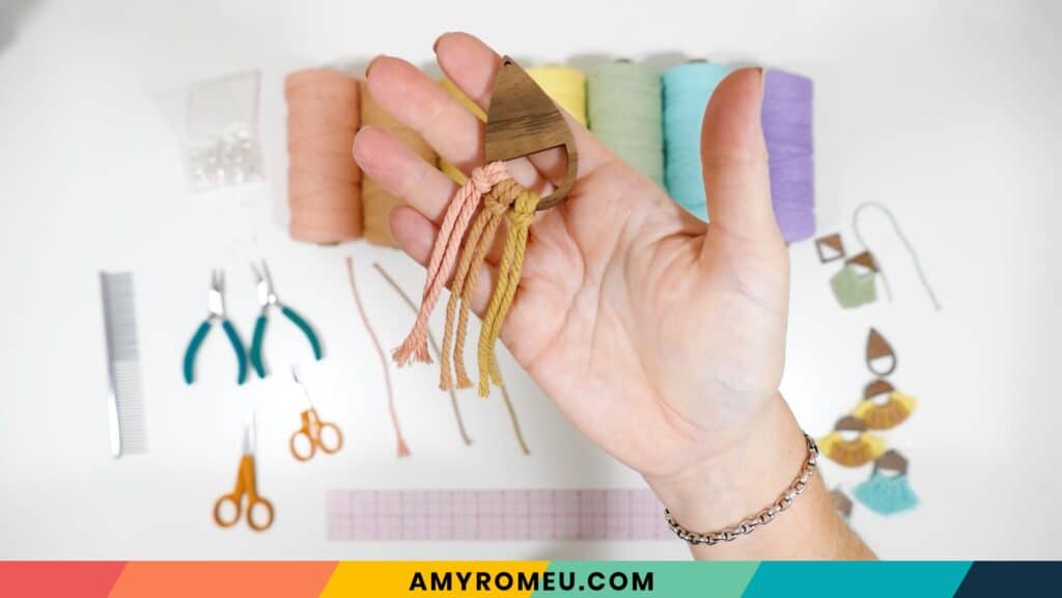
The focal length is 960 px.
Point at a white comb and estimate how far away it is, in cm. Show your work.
Position in the image: (123, 365)
Edges: (117, 273), (130, 453)
Size in pixels = sqrt((130 - 117)**2 + (453 - 273)**2) = 180 px
Actual size ~ 19.3 cm
Depth = focal length * actual size / size in pixels = 960 * 19.3 / 180 = 102.9 cm
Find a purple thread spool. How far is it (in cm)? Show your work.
Position in the image: (789, 152)
Edges: (783, 73), (795, 241)
Size in pixels = sqrt((795 - 783)**2 + (241 - 73)**2) = 168 px
Actual size ~ 16.0 cm
Depth = focal length * actual size / size in pixels = 960 * 16.0 / 168 = 91.4 cm
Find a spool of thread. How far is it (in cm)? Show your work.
Position in the image: (323, 157)
Edges: (318, 70), (325, 244)
Size in pixels = sqrt((325 - 318)**2 + (244 - 70)**2) = 174 px
Actual size ~ 17.0 cm
Depth = focal length * actual size / size in pixels = 960 * 17.0 / 174 = 93.8 cm
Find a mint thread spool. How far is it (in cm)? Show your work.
Position in the image: (687, 129)
Edges: (683, 206), (693, 60)
Size in pixels = sqrt((693 - 683)**2 + (206 - 60)**2) = 146 px
Actual size ~ 13.8 cm
Depth = focal length * actual size / size in pixels = 960 * 13.8 / 146 = 90.7 cm
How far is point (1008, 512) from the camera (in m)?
0.998
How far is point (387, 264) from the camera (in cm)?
100.9
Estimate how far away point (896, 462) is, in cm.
99.0
